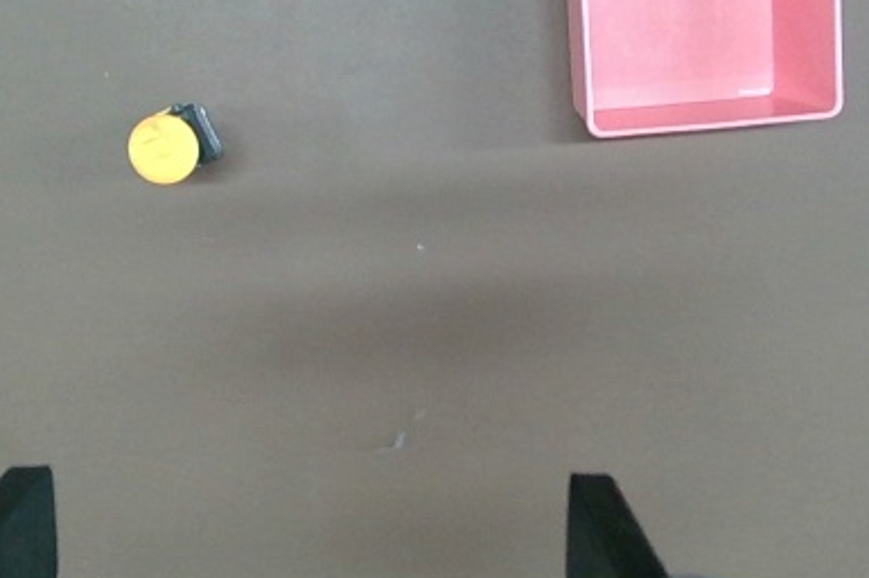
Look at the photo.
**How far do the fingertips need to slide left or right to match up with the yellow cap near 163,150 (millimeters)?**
left 104 mm

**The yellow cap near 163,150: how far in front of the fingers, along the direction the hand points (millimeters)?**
about 324 mm

